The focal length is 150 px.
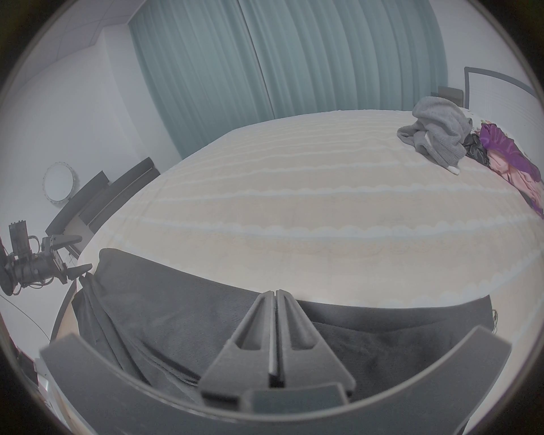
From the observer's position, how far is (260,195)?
23.1 cm

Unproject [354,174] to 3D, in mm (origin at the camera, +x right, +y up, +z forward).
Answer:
(133, 70, 210)

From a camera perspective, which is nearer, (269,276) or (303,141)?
(269,276)

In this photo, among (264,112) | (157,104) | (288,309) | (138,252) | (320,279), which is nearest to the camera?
(288,309)

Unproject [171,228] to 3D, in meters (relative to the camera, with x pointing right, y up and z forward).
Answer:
(-0.179, -0.019, 0.232)

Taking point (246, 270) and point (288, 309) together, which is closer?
point (288, 309)

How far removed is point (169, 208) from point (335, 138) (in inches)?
18.09

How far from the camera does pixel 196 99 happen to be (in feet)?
4.305

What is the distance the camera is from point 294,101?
1123 mm

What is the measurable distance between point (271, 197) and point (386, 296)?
18.3 centimetres

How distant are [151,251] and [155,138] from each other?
91.52 inches

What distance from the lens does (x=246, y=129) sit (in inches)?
37.76

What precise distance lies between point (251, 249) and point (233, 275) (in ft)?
0.109

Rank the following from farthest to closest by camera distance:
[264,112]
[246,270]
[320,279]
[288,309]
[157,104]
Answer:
[157,104]
[264,112]
[246,270]
[320,279]
[288,309]

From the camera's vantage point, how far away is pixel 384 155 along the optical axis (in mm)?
233

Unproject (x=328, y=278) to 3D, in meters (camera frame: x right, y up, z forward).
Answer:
(0.048, -0.051, 0.113)

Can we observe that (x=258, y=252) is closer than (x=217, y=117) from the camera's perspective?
Yes

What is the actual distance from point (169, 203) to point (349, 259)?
387 mm

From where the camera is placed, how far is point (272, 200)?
0.212 metres

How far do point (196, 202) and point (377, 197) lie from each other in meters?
0.307

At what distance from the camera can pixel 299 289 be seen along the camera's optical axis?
0.112 metres

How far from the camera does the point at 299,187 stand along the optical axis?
0.218m

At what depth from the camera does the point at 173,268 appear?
15.6 cm
